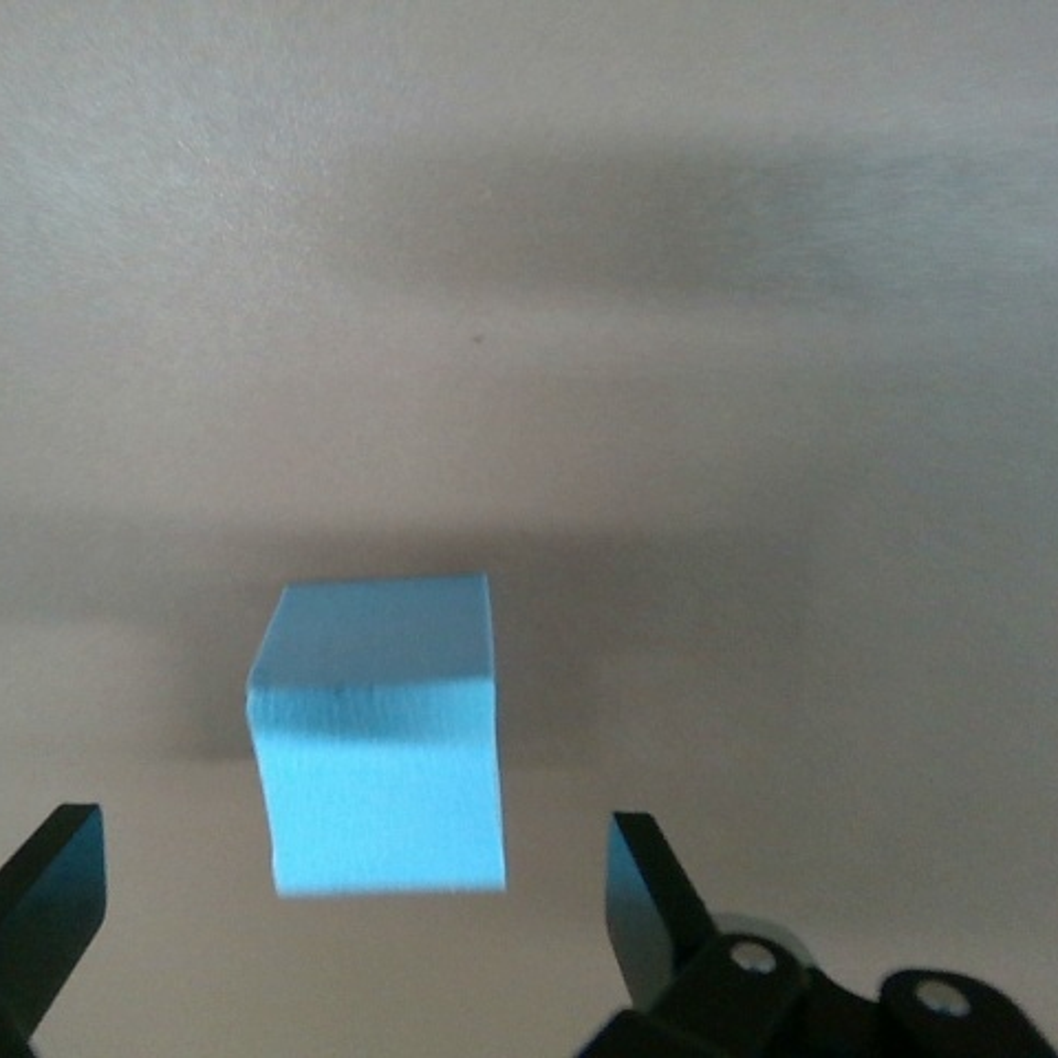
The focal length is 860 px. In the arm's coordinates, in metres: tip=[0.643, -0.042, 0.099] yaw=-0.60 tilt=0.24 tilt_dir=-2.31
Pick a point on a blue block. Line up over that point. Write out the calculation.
Blue block: at (371, 688)
Going straight down, the gripper lands at: (367, 782)
Offset right in the image ~ 0.001 m
Offset up in the image ~ 0.023 m
Image right, in the arm's axes = (cos(yaw), sin(yaw)) = (cos(-0.60), sin(-0.60)) = (0.825, -0.565)
Image up, in the arm's axes = (-sin(yaw), cos(yaw)) = (0.565, 0.825)
Move = offset right * image right + offset up * image up = 0.001 * (0.825, -0.565) + 0.023 * (0.565, 0.825) = (0.014, 0.018) m
Target = tip + move = (0.643, -0.042) + (0.014, 0.018) = (0.657, -0.024) m
Distance to move = sqrt(0.014**2 + 0.018**2) = 0.023 m
Lined up before the move (within 0.02 m)? 0.023 >= 0.02, so no
